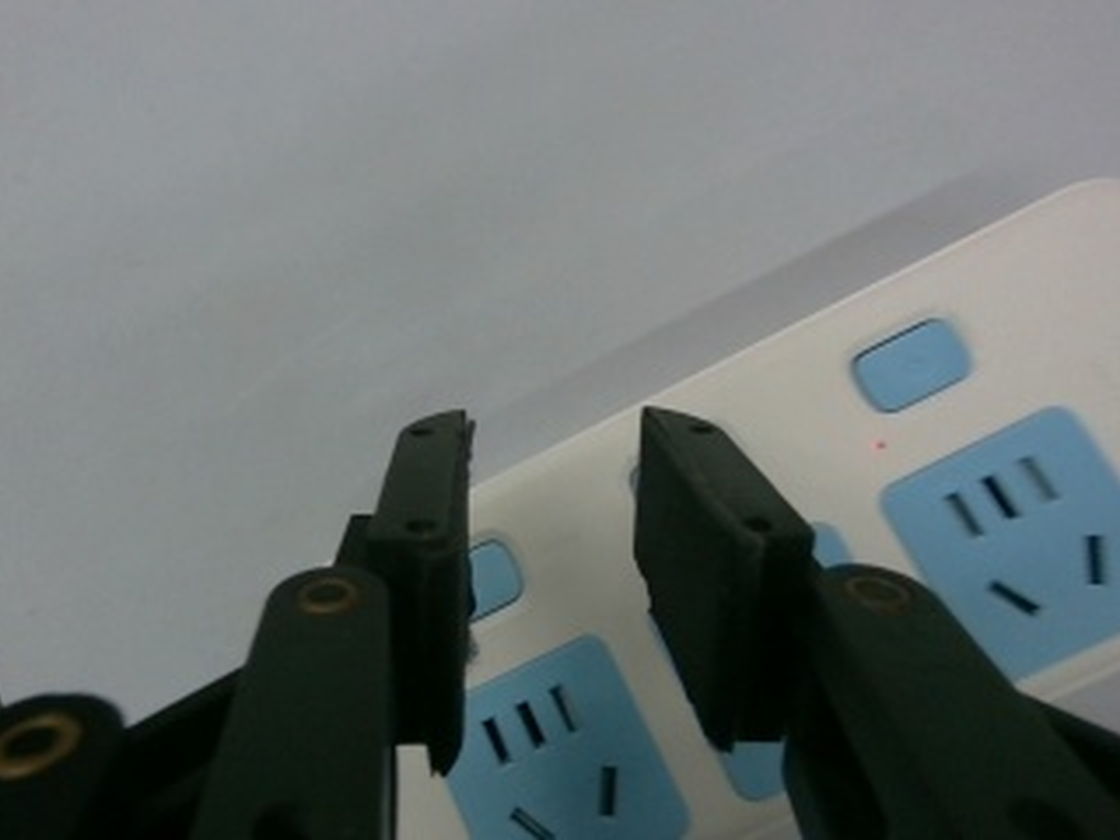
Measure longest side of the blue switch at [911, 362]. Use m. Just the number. 0.019
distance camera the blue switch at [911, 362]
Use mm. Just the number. 127
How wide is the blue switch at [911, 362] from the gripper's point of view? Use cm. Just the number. 1.2
